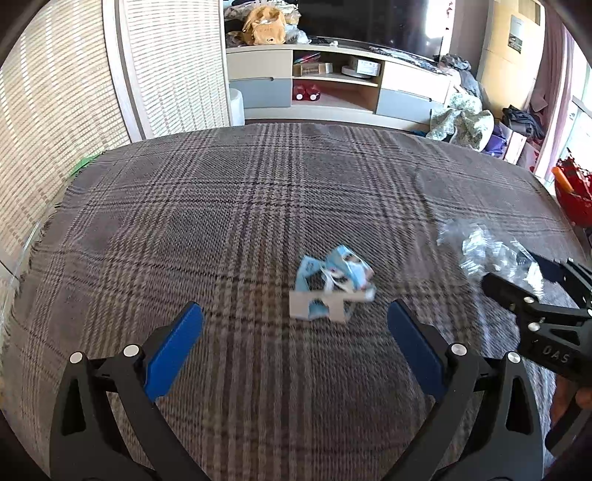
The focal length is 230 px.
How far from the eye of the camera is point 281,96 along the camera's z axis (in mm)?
1095

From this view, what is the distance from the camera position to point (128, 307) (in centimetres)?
12.8

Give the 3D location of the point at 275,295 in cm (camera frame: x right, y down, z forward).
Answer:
(-1.4, 3.6, 14.4)

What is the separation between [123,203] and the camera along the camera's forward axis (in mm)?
197

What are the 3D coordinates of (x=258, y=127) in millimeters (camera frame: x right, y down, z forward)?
(-56, -157, 294)

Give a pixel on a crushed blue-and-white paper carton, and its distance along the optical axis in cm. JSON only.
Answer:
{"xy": [333, 289], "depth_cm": 12.4}

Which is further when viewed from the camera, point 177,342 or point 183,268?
point 183,268

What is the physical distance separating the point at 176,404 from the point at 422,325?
13.9cm

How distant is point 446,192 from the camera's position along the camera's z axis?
0.221 metres

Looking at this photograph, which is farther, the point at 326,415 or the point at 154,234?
the point at 154,234

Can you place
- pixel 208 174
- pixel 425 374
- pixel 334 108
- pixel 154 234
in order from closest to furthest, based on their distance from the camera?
pixel 425 374
pixel 154 234
pixel 208 174
pixel 334 108

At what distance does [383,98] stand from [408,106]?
0.566 ft

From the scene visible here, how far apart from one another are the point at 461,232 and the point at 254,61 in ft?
4.083

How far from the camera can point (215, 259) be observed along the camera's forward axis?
6.24 inches

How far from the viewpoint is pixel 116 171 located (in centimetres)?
24.0

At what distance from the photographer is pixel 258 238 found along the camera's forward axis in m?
0.172

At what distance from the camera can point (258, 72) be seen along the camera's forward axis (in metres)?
0.970

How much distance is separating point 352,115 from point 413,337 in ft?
4.488
